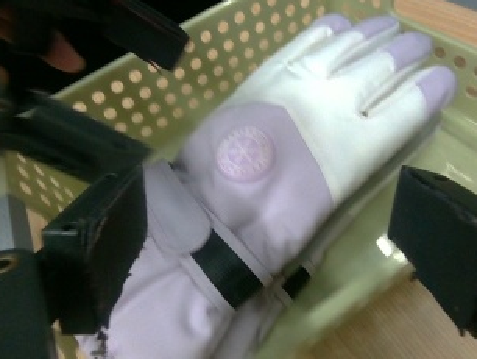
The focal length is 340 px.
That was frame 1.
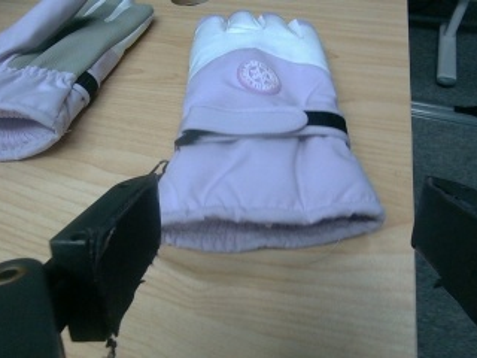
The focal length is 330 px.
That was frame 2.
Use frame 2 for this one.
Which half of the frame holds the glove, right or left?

left

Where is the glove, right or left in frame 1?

right

